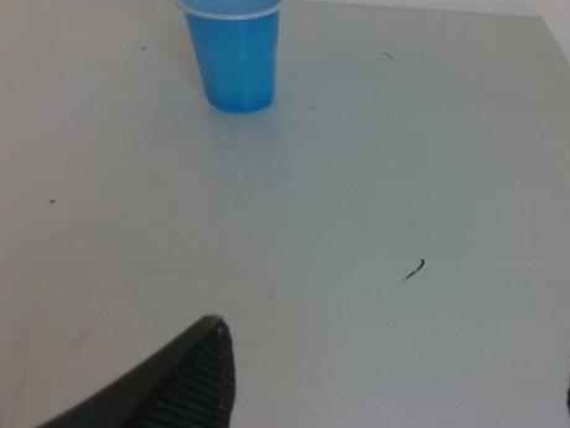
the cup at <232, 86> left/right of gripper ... Left
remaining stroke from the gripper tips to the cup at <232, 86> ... 12.0 inches
